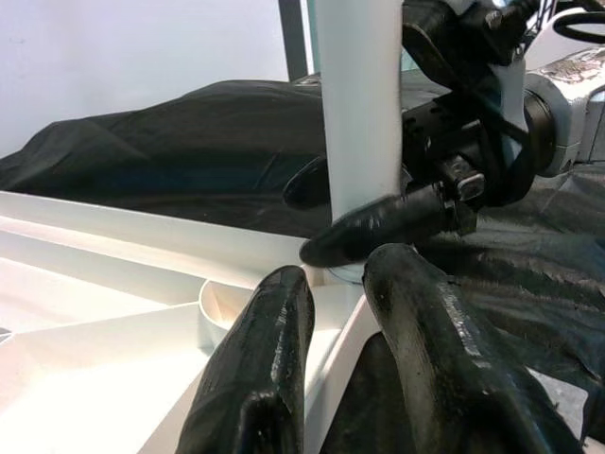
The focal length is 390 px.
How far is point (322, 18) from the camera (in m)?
0.14
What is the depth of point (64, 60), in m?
0.56
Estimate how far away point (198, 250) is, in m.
0.25
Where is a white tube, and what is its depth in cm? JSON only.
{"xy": [357, 30], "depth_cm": 14.1}
